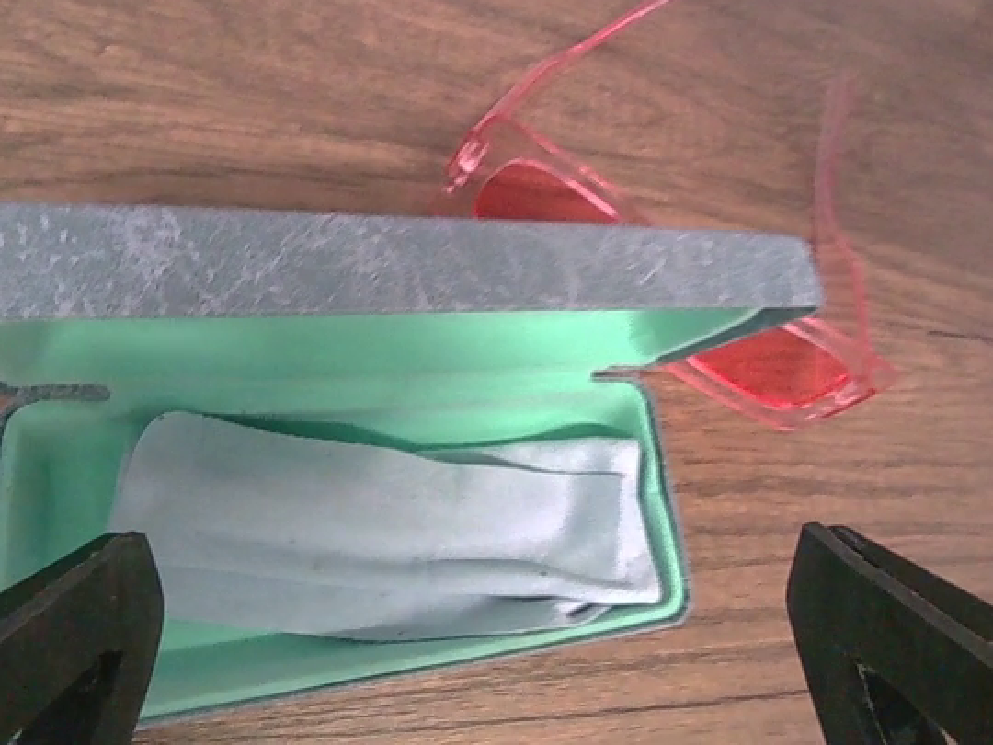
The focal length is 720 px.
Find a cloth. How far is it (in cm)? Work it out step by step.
Position in the image: (276, 532)
Opposite edges: (111, 516), (650, 549)
Span in the image = √((650 - 111)² + (549 - 516)²) = 540 px
Physical span ≈ 13.3 cm
Depth = focal length · physical span / span in the image = 720 · 13.3 / 540 = 17.7 cm
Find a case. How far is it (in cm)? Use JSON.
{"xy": [359, 366], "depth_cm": 16.5}
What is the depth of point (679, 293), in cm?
13.3
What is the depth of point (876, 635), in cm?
7.6
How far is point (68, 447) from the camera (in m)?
0.155
